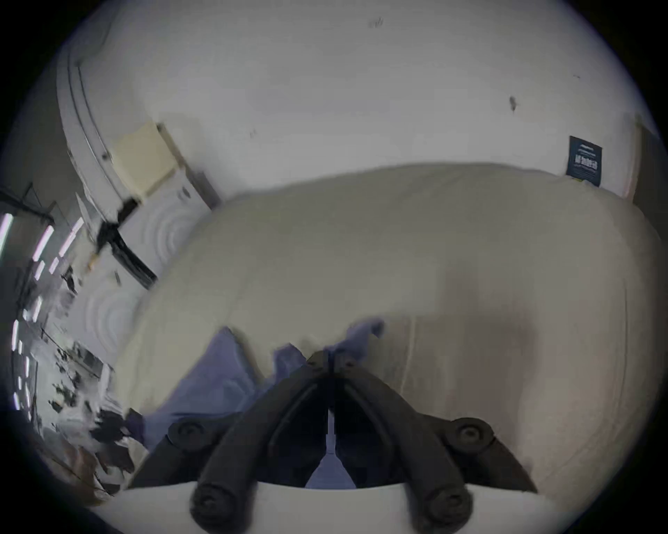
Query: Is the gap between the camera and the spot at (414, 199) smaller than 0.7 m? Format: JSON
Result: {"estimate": true}
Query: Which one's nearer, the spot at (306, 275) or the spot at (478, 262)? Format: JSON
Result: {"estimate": "spot at (478, 262)"}
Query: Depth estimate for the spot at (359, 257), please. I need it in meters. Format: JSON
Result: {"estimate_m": 0.330}
